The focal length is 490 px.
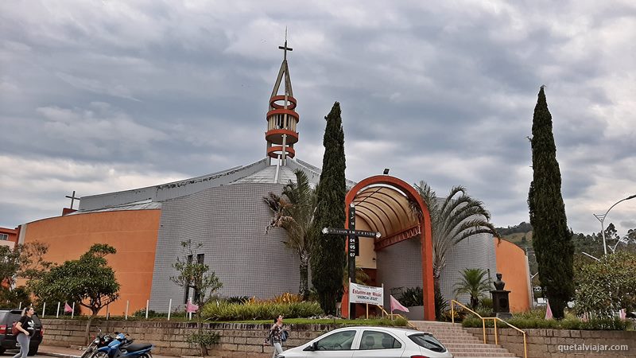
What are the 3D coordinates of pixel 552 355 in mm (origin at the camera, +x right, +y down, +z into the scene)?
(7466, 5596, 15609)

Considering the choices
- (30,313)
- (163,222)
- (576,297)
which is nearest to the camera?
(30,313)

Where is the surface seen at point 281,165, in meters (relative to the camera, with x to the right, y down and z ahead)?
(-2.75, -1.03, 36.50)

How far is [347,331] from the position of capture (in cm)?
1045

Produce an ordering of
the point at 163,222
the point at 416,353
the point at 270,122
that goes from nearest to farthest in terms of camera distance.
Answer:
1. the point at 416,353
2. the point at 163,222
3. the point at 270,122

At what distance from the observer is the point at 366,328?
33.9 feet

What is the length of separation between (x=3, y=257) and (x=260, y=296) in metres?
15.0

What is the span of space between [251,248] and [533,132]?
14.3 metres

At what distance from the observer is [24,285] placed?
108 feet

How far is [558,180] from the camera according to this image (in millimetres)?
19859

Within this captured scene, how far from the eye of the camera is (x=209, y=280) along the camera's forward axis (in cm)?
2292

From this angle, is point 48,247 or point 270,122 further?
point 270,122

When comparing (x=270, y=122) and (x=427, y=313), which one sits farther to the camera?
(x=270, y=122)

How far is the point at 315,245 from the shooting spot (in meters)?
23.0

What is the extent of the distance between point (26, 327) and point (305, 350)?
7.38 m

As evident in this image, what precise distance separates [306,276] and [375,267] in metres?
6.73

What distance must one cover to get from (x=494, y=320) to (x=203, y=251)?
15031 millimetres

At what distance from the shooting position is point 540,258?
19.1m

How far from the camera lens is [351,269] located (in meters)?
18.8

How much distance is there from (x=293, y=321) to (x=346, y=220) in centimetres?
622

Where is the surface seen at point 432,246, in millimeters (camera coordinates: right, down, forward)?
(5873, 3434, 25109)

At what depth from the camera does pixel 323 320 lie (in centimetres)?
1667

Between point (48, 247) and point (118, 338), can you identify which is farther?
point (48, 247)
